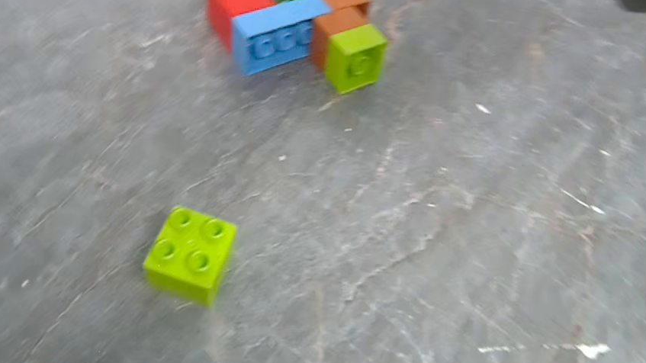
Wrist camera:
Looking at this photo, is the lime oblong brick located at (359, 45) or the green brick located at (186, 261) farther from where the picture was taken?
The lime oblong brick

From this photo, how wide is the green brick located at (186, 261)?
0.033 m

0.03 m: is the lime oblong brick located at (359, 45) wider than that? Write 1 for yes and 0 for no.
1

